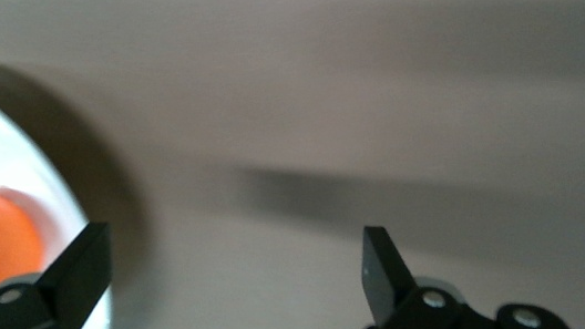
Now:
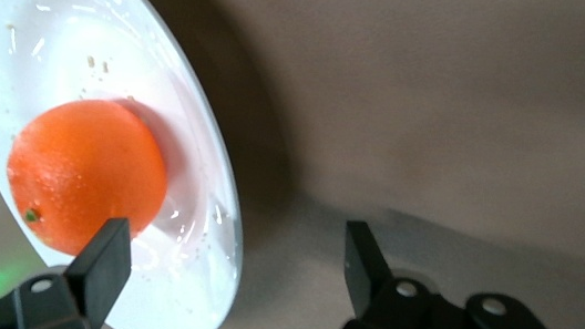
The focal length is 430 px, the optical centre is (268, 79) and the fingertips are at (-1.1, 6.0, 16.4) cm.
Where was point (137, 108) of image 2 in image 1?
[10, 193]
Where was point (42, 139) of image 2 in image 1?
out of view
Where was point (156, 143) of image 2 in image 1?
[30, 220]
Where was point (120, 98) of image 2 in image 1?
out of view
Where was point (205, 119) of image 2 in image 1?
[67, 201]
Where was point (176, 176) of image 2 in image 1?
[50, 244]
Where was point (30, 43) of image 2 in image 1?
out of view
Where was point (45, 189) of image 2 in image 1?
out of view
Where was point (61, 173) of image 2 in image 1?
out of view
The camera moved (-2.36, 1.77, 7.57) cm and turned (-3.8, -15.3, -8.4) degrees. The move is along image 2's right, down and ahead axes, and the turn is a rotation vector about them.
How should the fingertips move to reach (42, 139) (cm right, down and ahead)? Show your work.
Same point in image 1: out of view, so can't triangulate
Depth by eye ~ 17.6 cm
Right of the camera = (x - centre x) * depth / focal length = (42 - 268) * 17.6 / 430 = -9.3 cm
Down from the camera = (y - centre y) * depth / focal length = (139 - 79) * 17.6 / 430 = 2.5 cm
Offset = (right, down, depth) - fingertips = (-9.3, 2.5, 17.6) - (-1.1, 6.0, 16.4) = (-8.2, -3.5, 1.2) cm
Between the fingers? no
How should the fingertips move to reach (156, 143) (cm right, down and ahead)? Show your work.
Same point in image 1: (30, 220)
Lens distortion: small
Corrected for the turn = (30, 220) rotated by (3.8, 15.3, 8.4) degrees = (152, 152)
Shift in y = 152 - 143 = 9 px, too small to triangulate
Depth by eye ~ 20.2 cm
Right of the camera = (x - centre x) * depth / focal length = (156 - 268) * 20.2 / 430 = -5.3 cm
Down from the camera = (y - centre y) * depth / focal length = (143 - 79) * 20.2 / 430 = 3.0 cm
Offset = (right, down, depth) - fingertips = (-5.3, 3.0, 20.2) - (-1.1, 6.0, 16.4) = (-4.2, -3.0, 3.8) cm
Between the fingers? no
